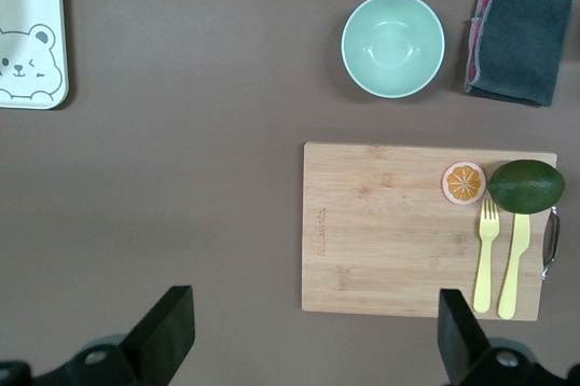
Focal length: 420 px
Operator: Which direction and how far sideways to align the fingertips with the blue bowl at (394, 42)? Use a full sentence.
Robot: For the fingers to line up with the blue bowl at (394, 42), the hand should shift 72 millimetres right.
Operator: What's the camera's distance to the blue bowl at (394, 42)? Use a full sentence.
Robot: Looking through the camera, the blue bowl at (394, 42) is about 519 millimetres away.
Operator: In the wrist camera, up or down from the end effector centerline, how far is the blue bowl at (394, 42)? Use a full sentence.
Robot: In tool coordinates, the vertical delta from the gripper's pointing axis to the blue bowl at (394, 42) is 148 millimetres up.
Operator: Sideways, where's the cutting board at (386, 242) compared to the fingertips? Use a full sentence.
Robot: To line the gripper up with the cutting board, it needs to move 67 millimetres right.
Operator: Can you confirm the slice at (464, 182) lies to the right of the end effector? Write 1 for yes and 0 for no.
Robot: 1
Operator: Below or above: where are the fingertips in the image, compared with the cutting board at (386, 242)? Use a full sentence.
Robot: The fingertips appear below the cutting board at (386, 242) in the image.
